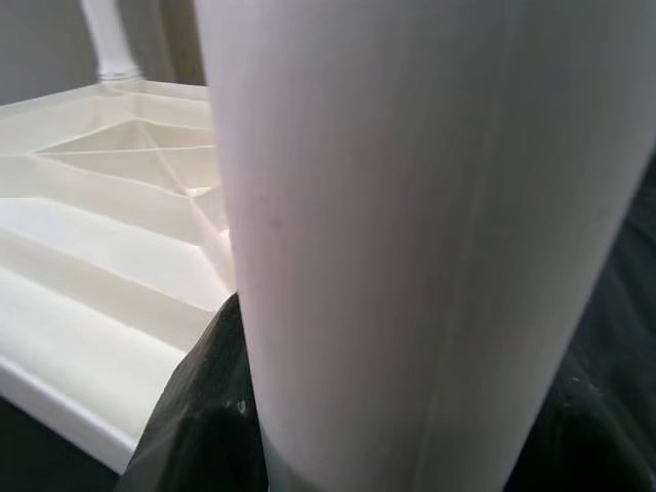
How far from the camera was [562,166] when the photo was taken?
45 millimetres

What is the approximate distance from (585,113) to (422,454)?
0.153 ft

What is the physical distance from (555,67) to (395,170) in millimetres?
18

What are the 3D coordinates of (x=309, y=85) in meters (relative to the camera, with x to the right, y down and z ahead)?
(-0.002, -0.017, 0.045)

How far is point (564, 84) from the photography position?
42mm

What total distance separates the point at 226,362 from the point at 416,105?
1.74 inches

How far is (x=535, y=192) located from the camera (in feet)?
0.151

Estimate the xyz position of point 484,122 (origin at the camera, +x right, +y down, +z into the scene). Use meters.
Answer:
(0.016, -0.012, 0.043)

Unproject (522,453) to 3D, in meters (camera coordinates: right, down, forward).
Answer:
(0.028, 0.030, 0.059)

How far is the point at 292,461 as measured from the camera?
2.39 inches

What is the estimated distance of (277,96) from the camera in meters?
0.047

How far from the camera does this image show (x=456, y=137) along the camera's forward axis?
4.3 centimetres

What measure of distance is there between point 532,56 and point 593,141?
1.2 cm

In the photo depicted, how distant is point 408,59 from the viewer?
4.1cm

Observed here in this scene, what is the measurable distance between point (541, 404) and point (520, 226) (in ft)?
0.093

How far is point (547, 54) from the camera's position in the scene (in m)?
0.040

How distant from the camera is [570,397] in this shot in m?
0.058

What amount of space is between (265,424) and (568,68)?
59 millimetres
